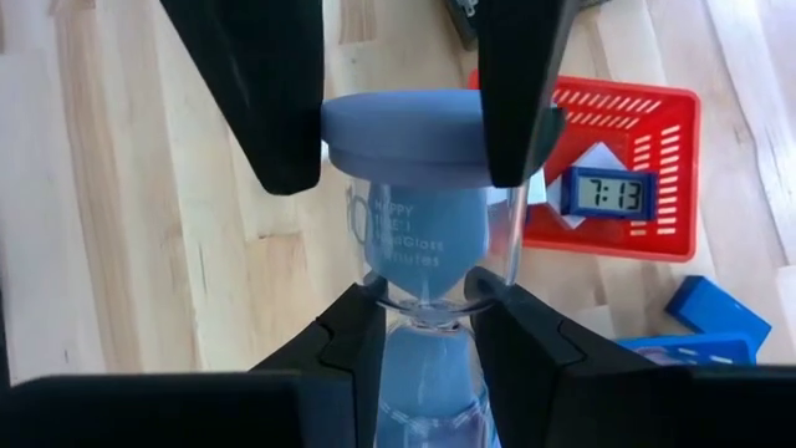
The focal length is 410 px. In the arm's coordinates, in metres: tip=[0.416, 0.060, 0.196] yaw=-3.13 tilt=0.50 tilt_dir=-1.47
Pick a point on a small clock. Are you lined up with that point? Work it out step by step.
Small clock: at (603, 193)
Going straight down, the gripper lands at: (434, 289)
Error right in the image ≈ 0.127 m
Error up in the image ≈ 0.063 m
Image right, in the arm's axes = (cos(yaw), sin(yaw)) = (cos(-3.13), sin(-3.13)) = (-1.000, -0.012)
Image up, in the arm's axes = (-sin(yaw), cos(yaw)) = (0.012, -1.000)
Move = error right × image right + error up × image up = 0.127 × (-1.000, -0.012) + 0.063 × (0.012, -1.000) = (-0.126, -0.065) m
Goal = tip + move = (0.416, 0.060) + (-0.126, -0.065) = (0.290, -0.005) m
Length of the move = √((-0.126)² + (-0.065)²) = 0.142 m
Lined up (within 0.02 m)? 0.142 ≥ 0.02, so no
